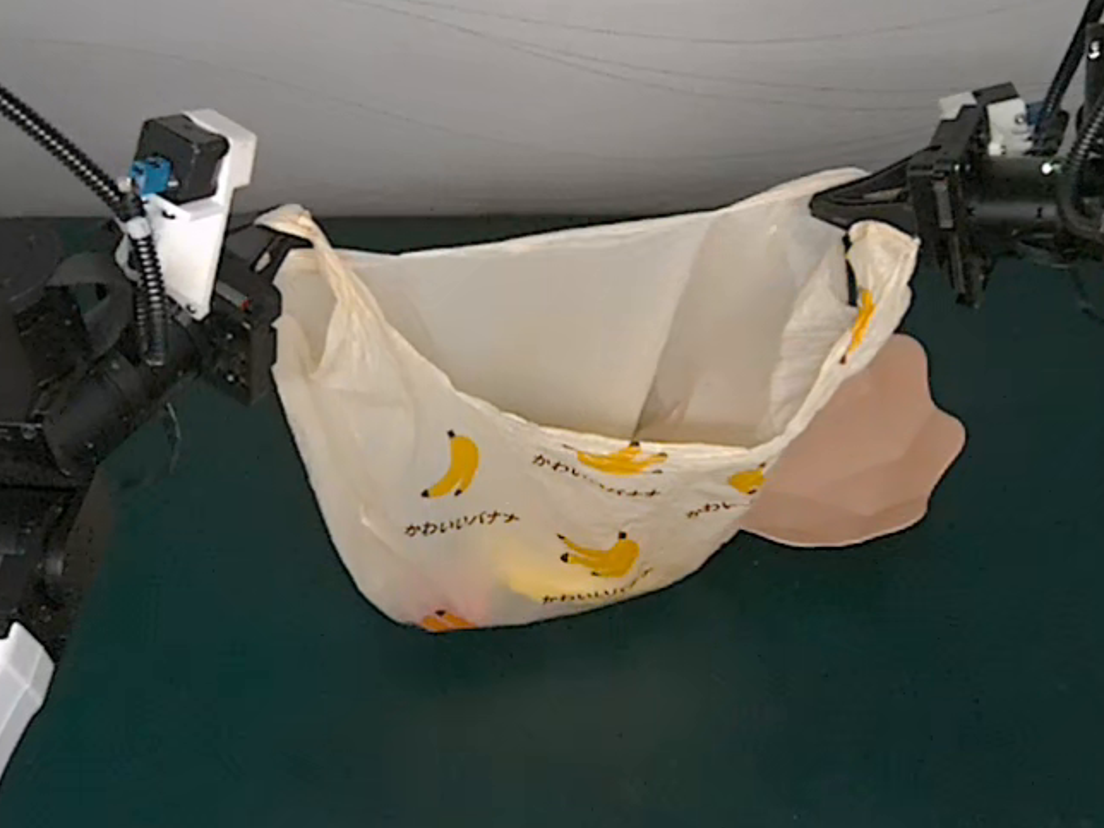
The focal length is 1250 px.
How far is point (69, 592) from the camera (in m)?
0.505
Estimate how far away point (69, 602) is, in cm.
50.9
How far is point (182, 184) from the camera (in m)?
0.550
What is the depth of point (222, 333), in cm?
60.6
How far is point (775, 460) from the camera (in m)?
0.757
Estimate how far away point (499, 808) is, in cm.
90.1
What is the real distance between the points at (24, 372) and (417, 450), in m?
0.311
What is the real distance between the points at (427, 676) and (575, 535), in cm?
16.3
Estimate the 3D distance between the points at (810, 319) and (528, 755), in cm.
38.5
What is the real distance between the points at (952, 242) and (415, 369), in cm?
31.4
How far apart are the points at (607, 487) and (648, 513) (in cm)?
4.6
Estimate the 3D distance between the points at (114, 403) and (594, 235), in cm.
29.6
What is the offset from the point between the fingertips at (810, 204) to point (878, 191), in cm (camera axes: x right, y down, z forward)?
3.8, -0.7, -1.6
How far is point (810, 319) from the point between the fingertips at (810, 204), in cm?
7.2
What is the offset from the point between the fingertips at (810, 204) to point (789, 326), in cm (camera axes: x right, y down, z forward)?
-0.9, 7.5, 1.5
